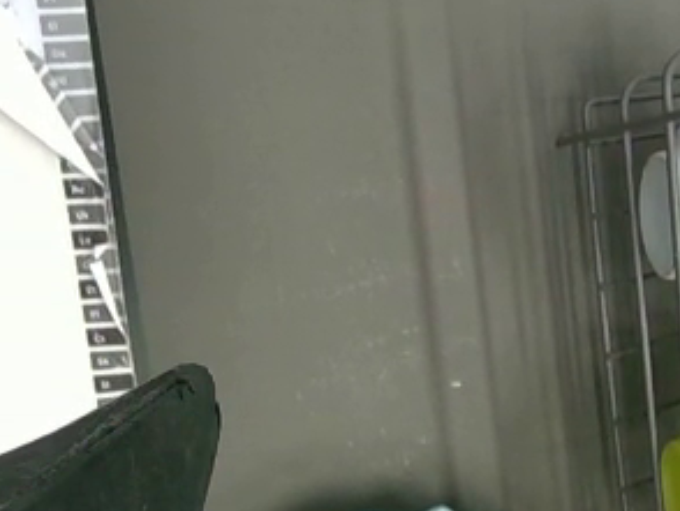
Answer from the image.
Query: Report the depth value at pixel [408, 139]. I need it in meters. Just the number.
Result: 0.352
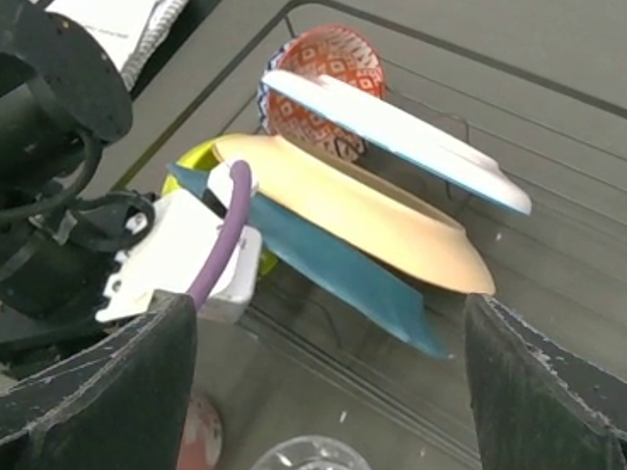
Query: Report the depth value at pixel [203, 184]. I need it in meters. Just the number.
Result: 0.374
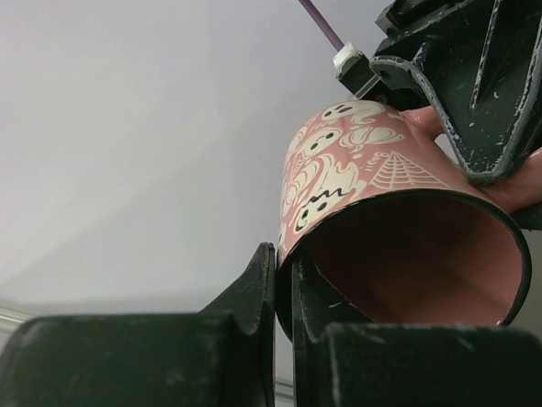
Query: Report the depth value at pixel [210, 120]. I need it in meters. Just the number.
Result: 0.646
